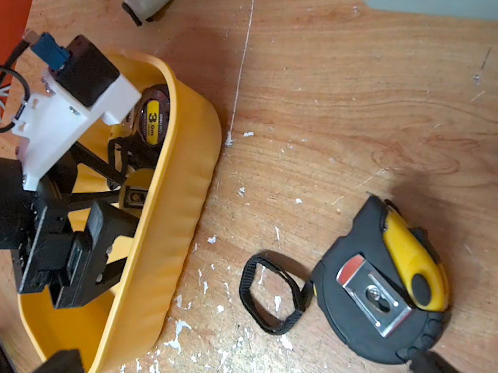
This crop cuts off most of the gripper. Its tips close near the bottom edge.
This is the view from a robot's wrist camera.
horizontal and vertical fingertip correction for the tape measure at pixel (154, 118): Left: 8.2 centimetres, up: 0.8 centimetres
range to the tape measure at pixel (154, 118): 27.6 centimetres
